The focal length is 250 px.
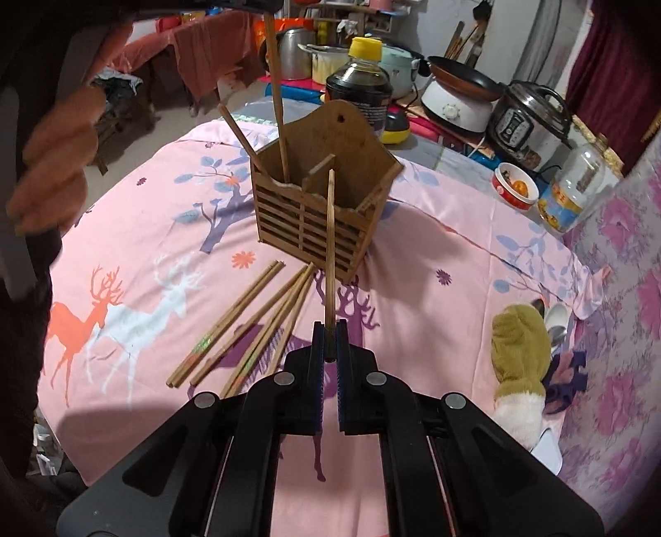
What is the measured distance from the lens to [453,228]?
0.395m

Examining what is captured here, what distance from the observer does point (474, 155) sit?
0.632 metres

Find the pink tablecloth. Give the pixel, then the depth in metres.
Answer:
(434,314), 0.311 metres

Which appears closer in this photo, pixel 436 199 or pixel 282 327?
pixel 282 327

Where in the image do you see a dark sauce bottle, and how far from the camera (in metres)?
(358,91), 0.215 metres

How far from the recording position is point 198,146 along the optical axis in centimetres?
48.5

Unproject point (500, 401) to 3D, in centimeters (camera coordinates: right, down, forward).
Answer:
(20.8, 16.9, 22.8)

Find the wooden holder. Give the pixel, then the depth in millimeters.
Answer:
(318, 207), 254 millimeters

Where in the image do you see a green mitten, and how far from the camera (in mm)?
(519, 351), 239 mm

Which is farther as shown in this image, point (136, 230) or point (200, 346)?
point (136, 230)

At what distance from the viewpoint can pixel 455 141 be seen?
2.117 feet

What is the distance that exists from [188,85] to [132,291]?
161.4 cm

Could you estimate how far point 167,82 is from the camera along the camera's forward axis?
1.501m

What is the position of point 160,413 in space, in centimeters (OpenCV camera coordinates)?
(-19.7, 17.3, 20.8)

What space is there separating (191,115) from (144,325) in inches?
74.58

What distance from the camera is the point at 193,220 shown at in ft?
1.173

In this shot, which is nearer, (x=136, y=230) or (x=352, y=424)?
(x=352, y=424)

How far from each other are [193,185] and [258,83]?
78.10 inches

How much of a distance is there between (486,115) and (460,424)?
0.834m

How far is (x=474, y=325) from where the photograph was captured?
0.305 m

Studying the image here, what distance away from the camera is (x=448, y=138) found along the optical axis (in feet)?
2.126
